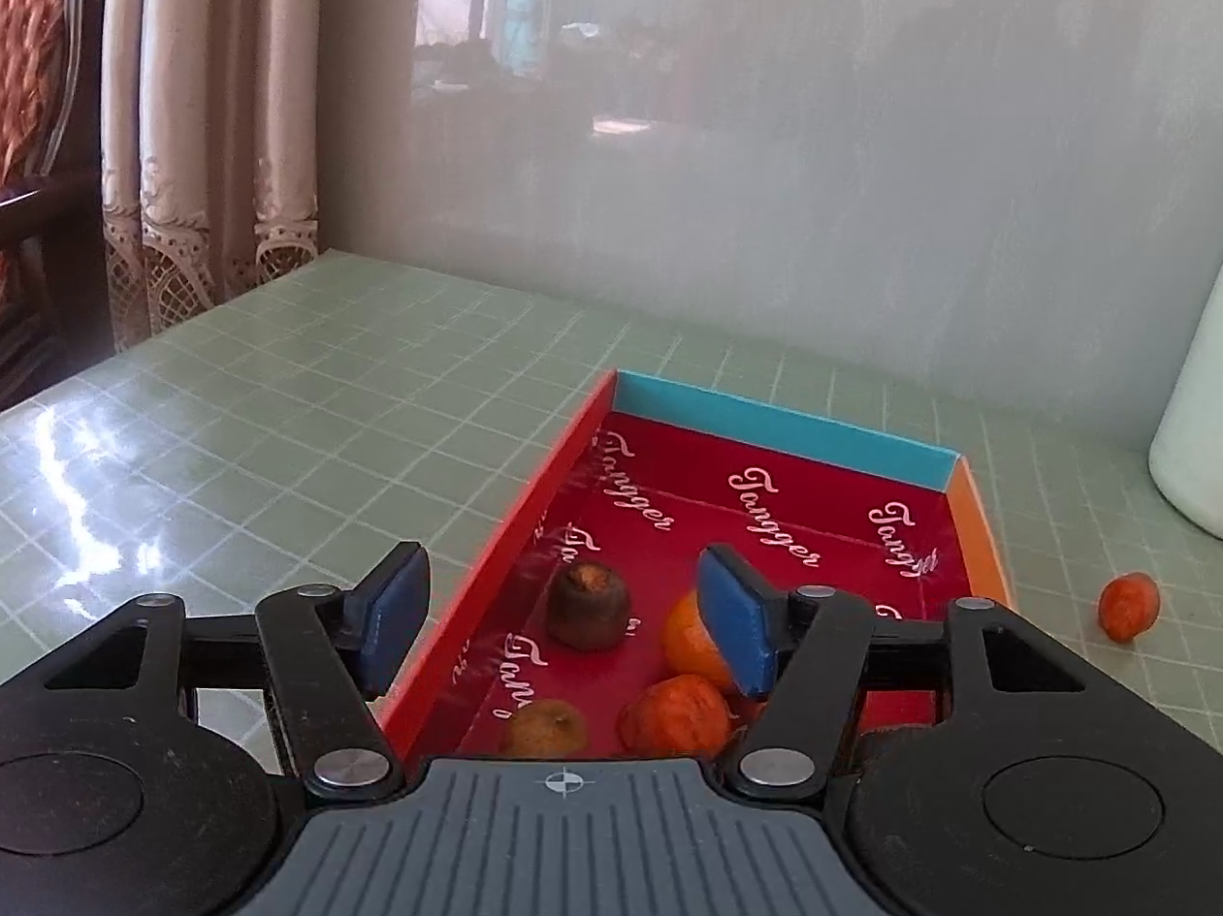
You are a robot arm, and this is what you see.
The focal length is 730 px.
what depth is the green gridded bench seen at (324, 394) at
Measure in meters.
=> Roughly 0.391 meters.
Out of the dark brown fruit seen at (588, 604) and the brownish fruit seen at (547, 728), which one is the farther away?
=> That's the dark brown fruit.
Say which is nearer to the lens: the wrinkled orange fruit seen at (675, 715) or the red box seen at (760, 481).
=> The wrinkled orange fruit is in front.
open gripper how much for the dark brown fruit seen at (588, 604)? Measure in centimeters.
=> The dark brown fruit seen at (588, 604): about 3.0 centimeters.
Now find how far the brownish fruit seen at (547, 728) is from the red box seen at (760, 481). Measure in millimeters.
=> Around 173 millimeters, point to point.
